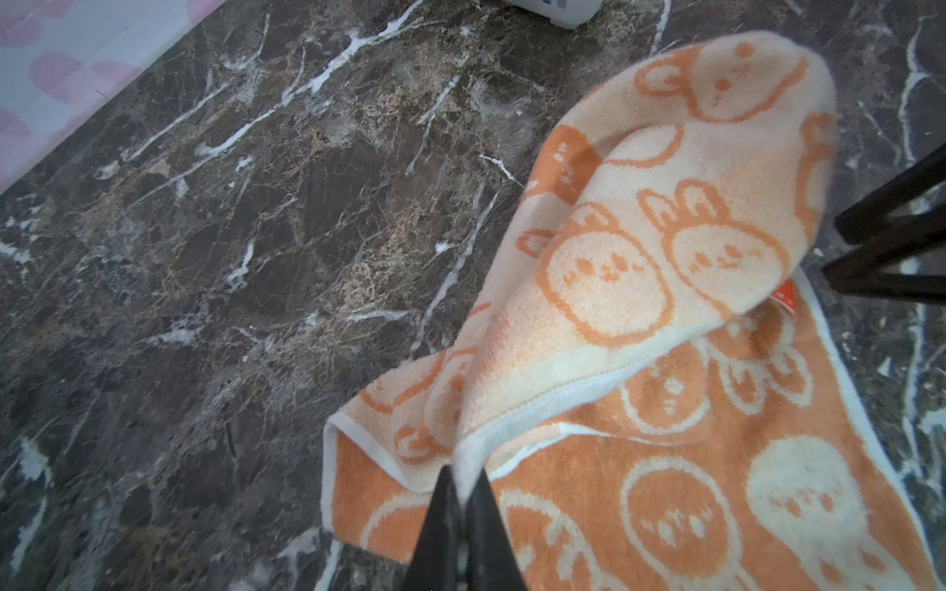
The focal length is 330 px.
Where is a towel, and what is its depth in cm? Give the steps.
Location: (645, 395)
Endpoints: (330, 417), (822, 314)
Size in the image = sqrt((822 - 330)^2 + (417 - 314)^2) = 503 px
Physical size ≈ 24.3 cm
Depth = focal length * physical size / size in the image = 330 * 24.3 / 503 = 15.9 cm
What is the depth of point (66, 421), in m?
0.173
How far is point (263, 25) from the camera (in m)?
0.255
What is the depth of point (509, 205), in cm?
20.0
